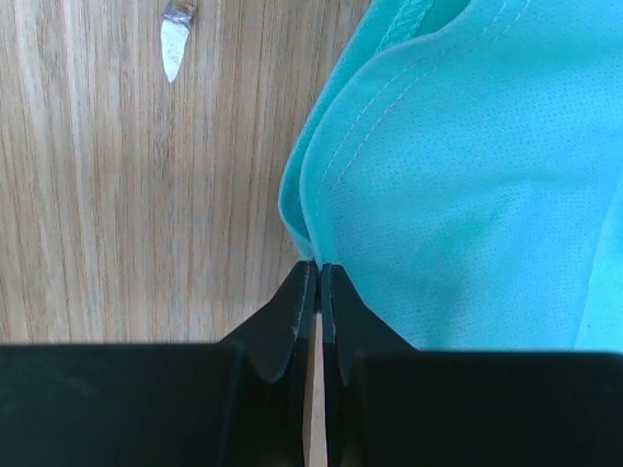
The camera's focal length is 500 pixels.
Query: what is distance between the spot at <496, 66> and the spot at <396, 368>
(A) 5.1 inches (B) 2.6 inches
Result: (A)
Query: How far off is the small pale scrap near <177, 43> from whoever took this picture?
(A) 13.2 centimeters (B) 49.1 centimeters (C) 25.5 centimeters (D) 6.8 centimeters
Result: (A)
